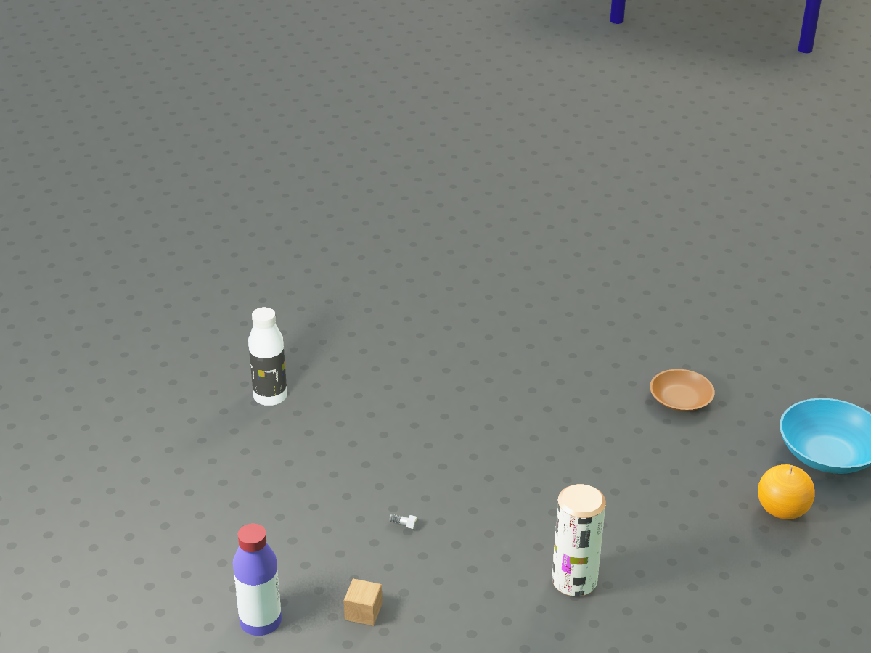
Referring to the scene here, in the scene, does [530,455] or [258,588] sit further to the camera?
[530,455]

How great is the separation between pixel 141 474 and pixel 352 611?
0.37 meters

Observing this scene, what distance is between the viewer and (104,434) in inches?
73.08

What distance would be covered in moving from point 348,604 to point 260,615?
9.8 centimetres

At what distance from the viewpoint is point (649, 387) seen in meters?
1.91

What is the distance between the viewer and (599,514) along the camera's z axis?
1559mm

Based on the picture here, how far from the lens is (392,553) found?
1.69 m

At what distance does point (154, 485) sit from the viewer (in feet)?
5.84

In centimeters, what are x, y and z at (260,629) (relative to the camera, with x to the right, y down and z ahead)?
(-19.5, 33.8, 157.9)

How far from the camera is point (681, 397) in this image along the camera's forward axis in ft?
6.29

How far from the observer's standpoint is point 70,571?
1662mm

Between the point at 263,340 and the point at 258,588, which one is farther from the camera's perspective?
the point at 263,340

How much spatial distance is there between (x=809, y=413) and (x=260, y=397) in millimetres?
729

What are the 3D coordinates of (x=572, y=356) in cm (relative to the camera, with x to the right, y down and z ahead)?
(19.3, 4.2, 199.5)

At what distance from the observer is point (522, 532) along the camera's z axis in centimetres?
171.6

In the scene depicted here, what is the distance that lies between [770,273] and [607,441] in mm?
481

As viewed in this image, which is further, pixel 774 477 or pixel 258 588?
pixel 774 477
